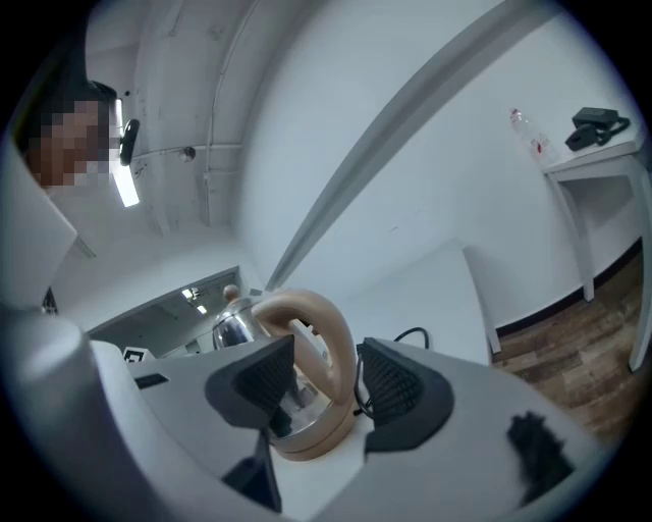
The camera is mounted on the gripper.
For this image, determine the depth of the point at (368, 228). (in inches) around 41.0 in
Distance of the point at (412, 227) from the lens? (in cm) around 83.6 cm
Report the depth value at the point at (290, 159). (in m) around 1.121 m
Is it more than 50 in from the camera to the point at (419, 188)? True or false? false
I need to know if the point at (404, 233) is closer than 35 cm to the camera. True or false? false
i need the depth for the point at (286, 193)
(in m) around 1.286 m
